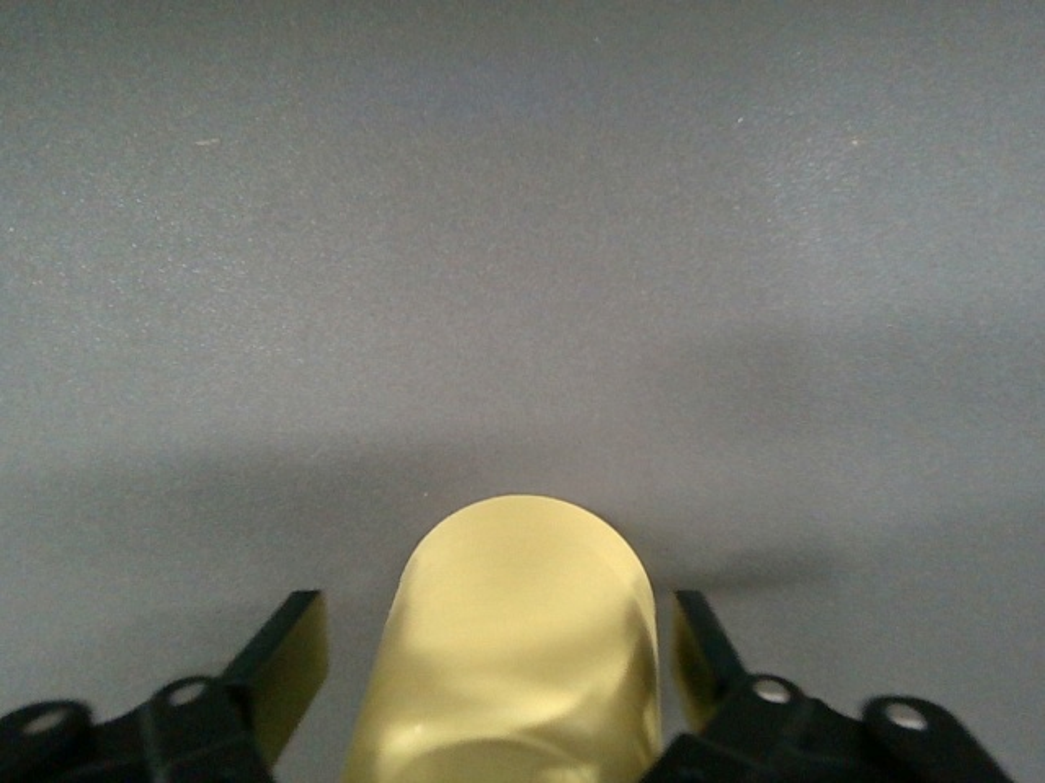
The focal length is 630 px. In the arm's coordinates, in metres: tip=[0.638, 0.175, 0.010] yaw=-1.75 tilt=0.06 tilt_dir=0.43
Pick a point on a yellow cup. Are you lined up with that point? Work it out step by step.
Yellow cup: at (513, 676)
Where the gripper would land: (485, 623)
Error right in the image ~ 0.010 m
Error up in the image ~ 0.014 m (as if seen from straight overhead; perspective puts the point's pixel below the landing spot)
Image right, in the arm's axes = (cos(yaw), sin(yaw)) = (cos(-1.75), sin(-1.75)) = (-0.178, -0.984)
Image up, in the arm's axes = (-sin(yaw), cos(yaw)) = (0.984, -0.178)
Move = error right * image right + error up * image up = 0.010 * (-0.178, -0.984) + 0.014 * (0.984, -0.178) = (0.012, -0.012) m
Goal = tip + move = (0.638, 0.175) + (0.012, -0.012) = (0.650, 0.163) m
Length of the move = sqrt(0.012**2 + (-0.012)**2) = 0.017 m
Lined up (within 0.02 m)? 0.017 < 0.02, so yes
